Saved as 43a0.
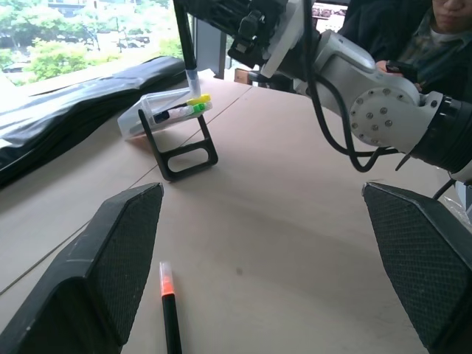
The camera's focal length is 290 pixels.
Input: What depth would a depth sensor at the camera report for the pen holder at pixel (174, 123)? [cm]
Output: 34.9 cm
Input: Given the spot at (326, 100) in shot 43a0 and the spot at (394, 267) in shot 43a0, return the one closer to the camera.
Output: The spot at (394, 267) in shot 43a0
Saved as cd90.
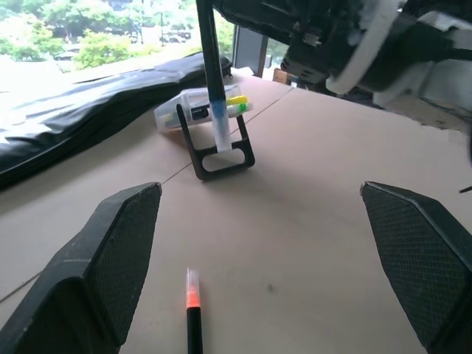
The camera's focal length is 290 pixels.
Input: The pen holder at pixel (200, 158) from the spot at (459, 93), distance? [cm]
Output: 23.3 cm
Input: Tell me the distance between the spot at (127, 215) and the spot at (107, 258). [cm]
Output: 1.2 cm
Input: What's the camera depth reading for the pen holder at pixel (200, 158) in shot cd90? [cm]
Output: 32.5 cm
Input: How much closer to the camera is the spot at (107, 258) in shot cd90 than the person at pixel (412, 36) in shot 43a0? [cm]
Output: 83.3 cm
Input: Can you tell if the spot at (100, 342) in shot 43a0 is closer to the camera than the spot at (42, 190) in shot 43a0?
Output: Yes
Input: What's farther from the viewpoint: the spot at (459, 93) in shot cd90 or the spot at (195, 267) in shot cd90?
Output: The spot at (195, 267) in shot cd90
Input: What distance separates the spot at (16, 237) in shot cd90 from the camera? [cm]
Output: 23.1 cm
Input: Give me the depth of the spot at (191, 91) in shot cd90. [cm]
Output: 32.3 cm
